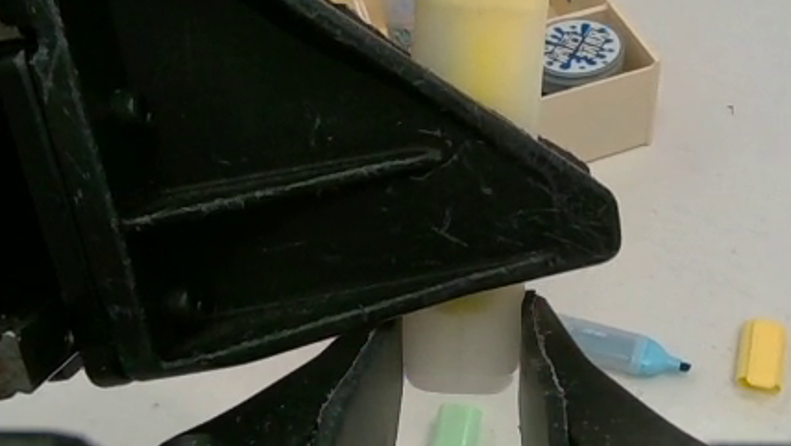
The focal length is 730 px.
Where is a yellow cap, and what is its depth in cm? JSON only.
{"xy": [760, 354], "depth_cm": 38.8}
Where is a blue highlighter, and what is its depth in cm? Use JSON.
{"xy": [627, 345], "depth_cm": 40.3}
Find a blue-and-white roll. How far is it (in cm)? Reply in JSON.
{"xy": [579, 49], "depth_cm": 47.4}
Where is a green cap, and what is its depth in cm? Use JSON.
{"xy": [451, 445], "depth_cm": 37.2}
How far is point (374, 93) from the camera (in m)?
0.112
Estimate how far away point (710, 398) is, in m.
0.391
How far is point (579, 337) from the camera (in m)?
0.411
